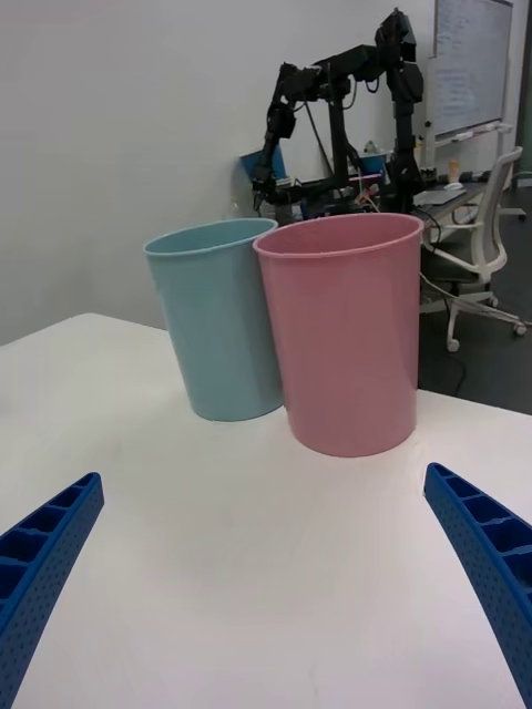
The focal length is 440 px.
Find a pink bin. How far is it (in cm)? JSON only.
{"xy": [347, 334], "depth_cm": 39.1}
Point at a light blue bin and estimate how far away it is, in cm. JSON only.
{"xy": [216, 322], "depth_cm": 48.7}
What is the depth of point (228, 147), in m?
2.009
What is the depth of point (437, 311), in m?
2.696
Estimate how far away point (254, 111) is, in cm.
208.9
